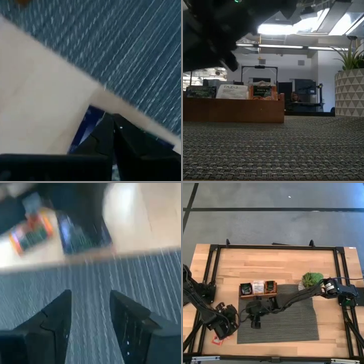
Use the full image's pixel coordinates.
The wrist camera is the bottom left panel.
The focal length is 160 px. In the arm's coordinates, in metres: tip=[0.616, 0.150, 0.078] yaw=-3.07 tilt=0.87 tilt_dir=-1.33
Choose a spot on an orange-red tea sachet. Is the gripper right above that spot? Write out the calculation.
Orange-red tea sachet: pixel (31, 230)
Going straight down, the gripper lands at: (100, 323)
Error right in the picture ≈ -0.092 m
Error up in the picture ≈ 0.136 m
Picture right, in the arm's axes = (cos(yaw), sin(yaw)) = (cos(-3.07), sin(-3.07)) = (-0.997, -0.072)
Picture up, in the arm's axes = (-sin(yaw), cos(yaw)) = (0.072, -0.997)
Move = error right × picture right + error up × picture up = -0.092 × (-0.997, -0.072) + 0.136 × (0.072, -0.997) = (0.102, -0.129) m
Goal = tip + move = (0.616, 0.150) + (0.102, -0.129) = (0.718, 0.021) m
Length of the move = √(0.102² + (-0.129)²) = 0.164 m
Lined up (within 0.02 m)? 0.164 ≥ 0.02, so no
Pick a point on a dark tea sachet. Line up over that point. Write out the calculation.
Dark tea sachet: pixel (84, 238)
Going straight down, the gripper lands at: (100, 323)
Error right in the picture ≈ -0.013 m
Error up in the picture ≈ 0.110 m
Picture right, in the arm's axes = (cos(yaw), sin(yaw)) = (cos(-3.07), sin(-3.07)) = (-0.997, -0.072)
Picture up, in the arm's axes = (-sin(yaw), cos(yaw)) = (0.072, -0.997)
Move = error right × picture right + error up × picture up = -0.013 × (-0.997, -0.072) + 0.110 × (0.072, -0.997) = (0.021, -0.109) m
Goal = tip + move = (0.616, 0.150) + (0.021, -0.109) = (0.637, 0.041) m
Length of the move = √(0.021² + (-0.109)²) = 0.111 m
Lined up before the move (within 0.02 m)? 0.111 ≥ 0.02, so no
